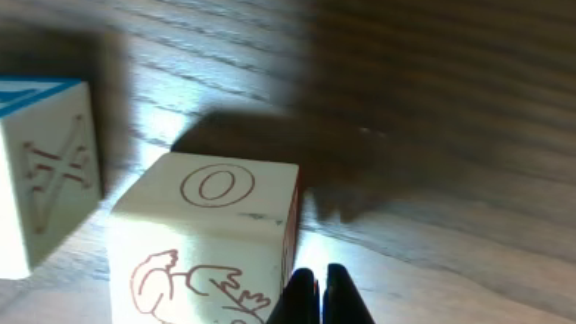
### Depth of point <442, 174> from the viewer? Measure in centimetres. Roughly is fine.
10 centimetres

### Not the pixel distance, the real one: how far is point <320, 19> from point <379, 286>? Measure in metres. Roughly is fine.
0.06 metres

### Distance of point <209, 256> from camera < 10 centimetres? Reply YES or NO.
YES

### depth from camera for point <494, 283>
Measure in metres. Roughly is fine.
0.11 metres

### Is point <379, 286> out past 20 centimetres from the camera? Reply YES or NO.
NO

